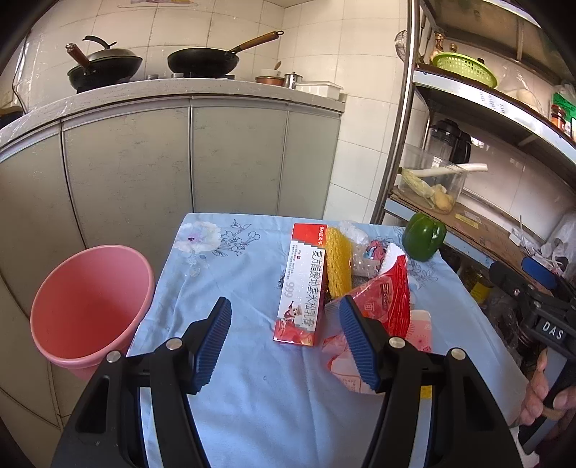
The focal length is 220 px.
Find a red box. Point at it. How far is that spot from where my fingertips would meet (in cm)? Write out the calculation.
Where the fingertips would meet: at (286, 302), depth ~ 13.1 cm
Red box: at (301, 306), depth ~ 21.1 cm
Forward = object depth - fingertip depth = 21.1 - 13.1 = 8.0 cm
Right of the fingertips ~ 1.5 cm
Down from the fingertips ~ 2.6 cm
Total distance = sqrt(forward**2 + right**2 + down**2) = sqrt(8.0**2 + 1.5**2 + 2.6**2) = 8.5 cm
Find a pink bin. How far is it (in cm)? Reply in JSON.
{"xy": [112, 291], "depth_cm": 31.0}
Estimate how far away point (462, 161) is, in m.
0.528
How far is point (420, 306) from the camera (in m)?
0.279
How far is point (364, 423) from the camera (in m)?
0.143
